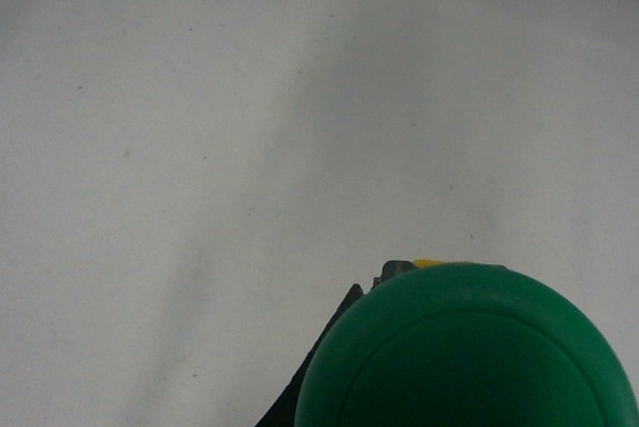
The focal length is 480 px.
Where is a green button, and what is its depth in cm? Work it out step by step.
Position in the image: (468, 376)
Opposite edges: (307, 366), (621, 366)
Span in the image = 621 - 307 = 314 px
True span ~ 4.2 cm
Distance from the camera = focal length * true span / span in the image = 480 * 4.2 / 314 = 6.4 cm
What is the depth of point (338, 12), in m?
0.266
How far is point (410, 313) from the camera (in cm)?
6.4
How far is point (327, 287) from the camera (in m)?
0.202
